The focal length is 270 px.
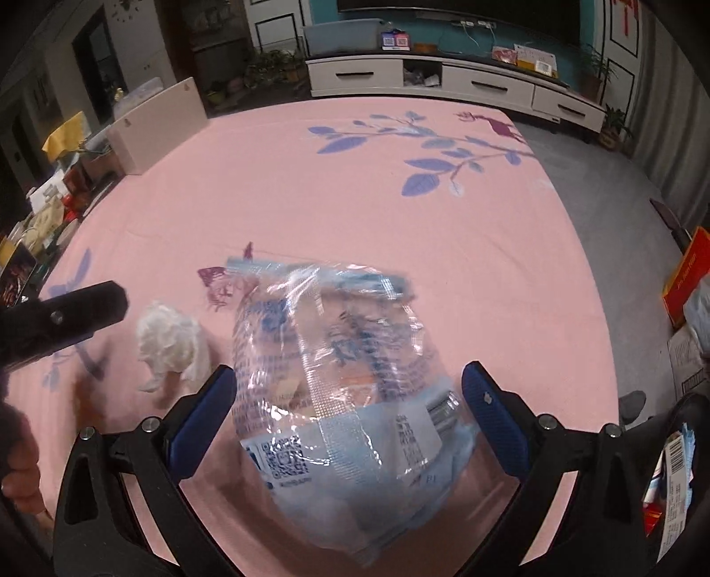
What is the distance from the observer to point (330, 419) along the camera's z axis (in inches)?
3.23

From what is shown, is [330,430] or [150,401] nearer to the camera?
[330,430]

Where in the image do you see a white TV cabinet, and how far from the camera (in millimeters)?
(444, 84), 1240 millimeters

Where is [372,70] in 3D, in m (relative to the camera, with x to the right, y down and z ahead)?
(0.125, -1.316, 1.261)

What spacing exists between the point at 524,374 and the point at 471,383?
42 millimetres

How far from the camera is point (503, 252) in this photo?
0.161 meters

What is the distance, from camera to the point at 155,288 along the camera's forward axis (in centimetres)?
17.5

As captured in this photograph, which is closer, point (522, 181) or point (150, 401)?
point (150, 401)

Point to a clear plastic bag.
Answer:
(342,369)

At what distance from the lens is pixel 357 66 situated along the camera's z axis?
4.113 ft

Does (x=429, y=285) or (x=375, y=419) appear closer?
(x=375, y=419)

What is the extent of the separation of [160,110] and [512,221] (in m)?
0.547

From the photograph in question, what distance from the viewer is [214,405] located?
0.279ft

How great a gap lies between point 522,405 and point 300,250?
0.505ft

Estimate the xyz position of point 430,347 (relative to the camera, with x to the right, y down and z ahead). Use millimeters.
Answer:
(39, 30, 131)

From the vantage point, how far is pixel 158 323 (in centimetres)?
11.8

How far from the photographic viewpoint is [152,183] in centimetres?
30.0

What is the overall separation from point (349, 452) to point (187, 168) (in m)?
0.385

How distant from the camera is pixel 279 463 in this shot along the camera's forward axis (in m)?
0.074
